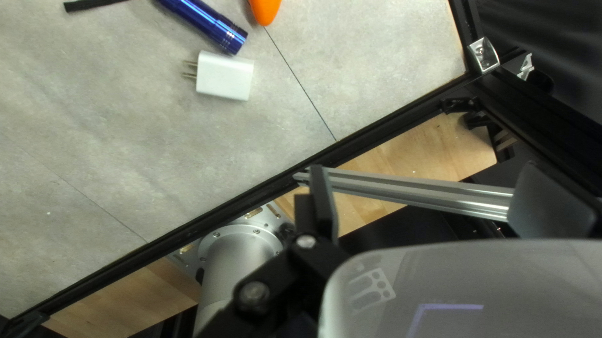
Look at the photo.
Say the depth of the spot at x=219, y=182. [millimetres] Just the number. 427
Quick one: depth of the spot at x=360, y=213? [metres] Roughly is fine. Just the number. 0.48
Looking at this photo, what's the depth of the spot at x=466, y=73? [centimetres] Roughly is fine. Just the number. 37
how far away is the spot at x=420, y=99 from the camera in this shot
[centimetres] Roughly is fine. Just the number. 38
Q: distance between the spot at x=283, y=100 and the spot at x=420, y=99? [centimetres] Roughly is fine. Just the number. 15
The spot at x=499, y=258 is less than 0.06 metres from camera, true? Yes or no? No
